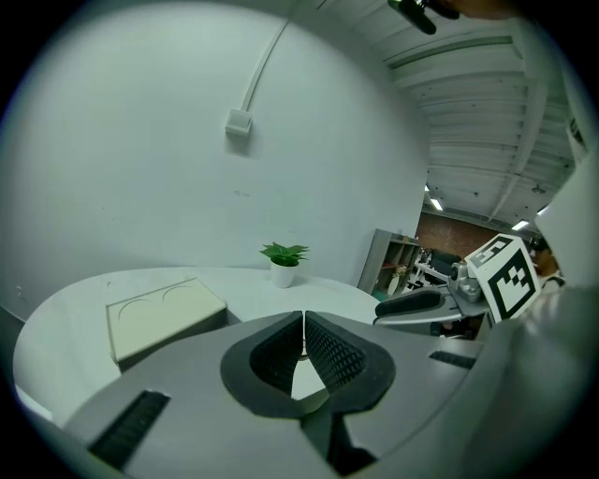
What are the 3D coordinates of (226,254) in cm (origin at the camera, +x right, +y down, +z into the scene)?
(-31.1, 5.5, 54.4)

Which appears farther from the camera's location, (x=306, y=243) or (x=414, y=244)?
(x=414, y=244)

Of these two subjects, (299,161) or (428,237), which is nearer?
(299,161)

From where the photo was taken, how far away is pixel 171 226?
412 mm

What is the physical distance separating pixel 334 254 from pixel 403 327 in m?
0.728

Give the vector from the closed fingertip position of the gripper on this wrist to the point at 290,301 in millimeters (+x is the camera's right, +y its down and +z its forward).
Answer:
(-43, 146, 338)

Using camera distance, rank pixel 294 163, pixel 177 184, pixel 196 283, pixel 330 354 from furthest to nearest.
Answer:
pixel 294 163
pixel 177 184
pixel 196 283
pixel 330 354

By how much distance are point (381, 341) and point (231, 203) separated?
574 mm

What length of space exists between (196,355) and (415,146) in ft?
5.856

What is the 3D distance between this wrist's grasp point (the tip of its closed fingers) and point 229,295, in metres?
0.390

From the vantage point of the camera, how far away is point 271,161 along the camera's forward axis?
1.704 feet

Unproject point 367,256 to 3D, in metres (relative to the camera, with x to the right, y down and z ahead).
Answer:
(0.509, 0.116, 1.023)

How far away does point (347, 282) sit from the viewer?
0.998 m

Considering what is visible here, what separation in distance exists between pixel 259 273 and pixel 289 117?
0.683 m

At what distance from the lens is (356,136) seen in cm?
66.2

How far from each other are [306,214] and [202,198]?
44.8 centimetres

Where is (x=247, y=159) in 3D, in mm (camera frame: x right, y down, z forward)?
(-204, -315, 475)

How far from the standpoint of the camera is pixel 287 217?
0.628 m

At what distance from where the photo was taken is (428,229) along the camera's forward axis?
145.05 inches

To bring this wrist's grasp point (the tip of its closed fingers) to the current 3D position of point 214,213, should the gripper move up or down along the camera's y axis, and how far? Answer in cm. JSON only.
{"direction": "up", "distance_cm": 16.0}

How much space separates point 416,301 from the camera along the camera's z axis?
16.6cm

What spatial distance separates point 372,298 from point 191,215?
808 millimetres

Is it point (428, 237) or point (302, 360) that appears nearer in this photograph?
point (302, 360)

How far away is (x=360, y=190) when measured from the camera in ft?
2.607

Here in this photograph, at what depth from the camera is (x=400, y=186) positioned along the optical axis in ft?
3.288

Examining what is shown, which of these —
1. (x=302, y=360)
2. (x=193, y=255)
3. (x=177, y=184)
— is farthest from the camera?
(x=193, y=255)

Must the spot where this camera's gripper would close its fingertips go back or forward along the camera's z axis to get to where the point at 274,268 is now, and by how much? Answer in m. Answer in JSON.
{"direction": "forward", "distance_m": 0.374}
